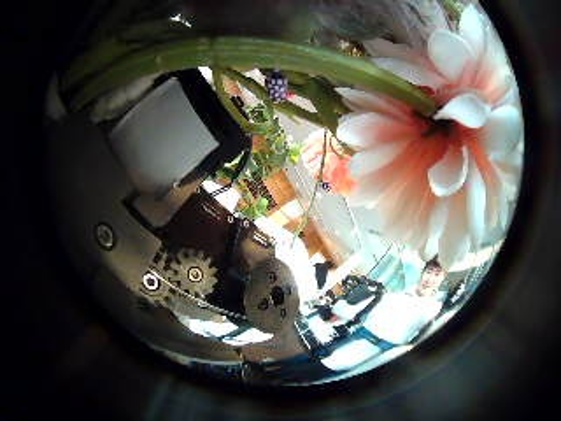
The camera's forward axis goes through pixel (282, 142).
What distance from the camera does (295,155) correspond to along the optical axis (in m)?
2.13
